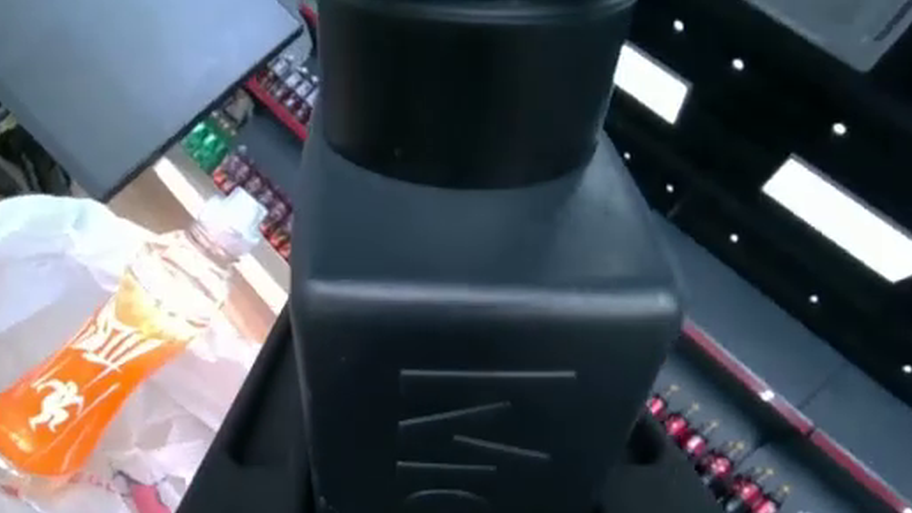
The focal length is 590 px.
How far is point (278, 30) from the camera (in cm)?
62.9
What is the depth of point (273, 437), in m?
0.08
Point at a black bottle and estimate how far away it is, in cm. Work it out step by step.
Pixel: (486, 312)
Endpoints: (290, 298), (677, 298)
Size in pixels = 677 - 290 = 387 px
True size ≈ 3.5 cm
Distance = focal length * true size / size in pixels = 590 * 3.5 / 387 = 5.3 cm
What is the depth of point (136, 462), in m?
0.49
